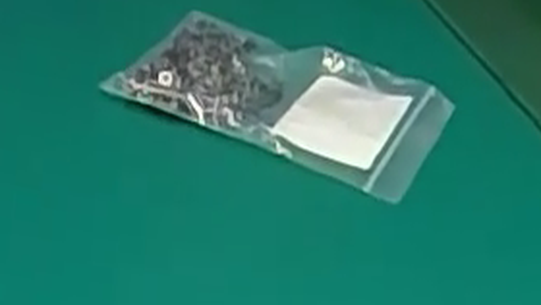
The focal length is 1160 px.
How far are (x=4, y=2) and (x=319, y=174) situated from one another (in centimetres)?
48.7

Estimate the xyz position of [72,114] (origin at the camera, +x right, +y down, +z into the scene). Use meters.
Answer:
(-0.184, -0.035, 1.080)

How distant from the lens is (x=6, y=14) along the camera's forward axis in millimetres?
950

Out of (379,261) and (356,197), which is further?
(379,261)

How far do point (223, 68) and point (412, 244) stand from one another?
0.13 metres

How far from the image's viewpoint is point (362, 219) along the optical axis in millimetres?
550

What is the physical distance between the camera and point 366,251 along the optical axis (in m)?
0.58

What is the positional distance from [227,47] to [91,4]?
0.39 m

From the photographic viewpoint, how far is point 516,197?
1.840 ft

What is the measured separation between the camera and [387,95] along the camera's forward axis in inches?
22.77

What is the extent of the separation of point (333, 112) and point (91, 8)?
439 millimetres

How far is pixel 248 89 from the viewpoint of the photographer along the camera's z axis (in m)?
0.56

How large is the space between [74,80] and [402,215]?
0.56 meters

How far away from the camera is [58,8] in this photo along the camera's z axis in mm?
942

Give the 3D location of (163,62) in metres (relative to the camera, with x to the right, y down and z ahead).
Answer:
(-0.053, -0.045, 0.576)

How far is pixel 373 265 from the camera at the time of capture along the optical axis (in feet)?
1.94

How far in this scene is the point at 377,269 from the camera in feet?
1.95

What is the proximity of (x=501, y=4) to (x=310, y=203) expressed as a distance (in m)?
0.41

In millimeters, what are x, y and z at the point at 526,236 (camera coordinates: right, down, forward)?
(125, 41, 568)
